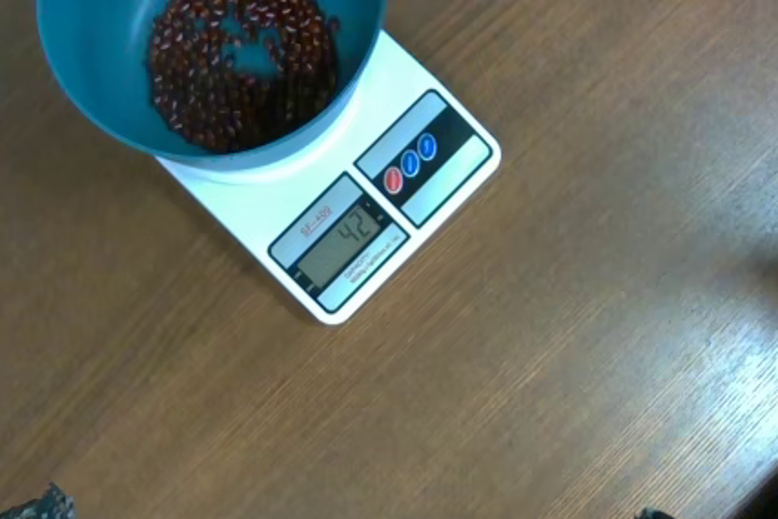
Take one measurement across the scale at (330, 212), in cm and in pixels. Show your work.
Real span: about 15.2 cm
Opposite edges: (246, 246), (425, 70)
Span in the image = sqrt((425 - 246)^2 + (246 - 70)^2) = 251 px
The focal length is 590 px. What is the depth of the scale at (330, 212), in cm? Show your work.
Distance from the camera = focal length * real span / span in the image = 590 * 15.2 / 251 = 35.7 cm
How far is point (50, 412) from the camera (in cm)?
36.6
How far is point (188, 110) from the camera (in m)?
0.34
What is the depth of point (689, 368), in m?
0.36
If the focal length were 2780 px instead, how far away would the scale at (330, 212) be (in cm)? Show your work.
Distance from the camera = focal length * real span / span in the image = 2780 * 15.2 / 251 = 168.4 cm
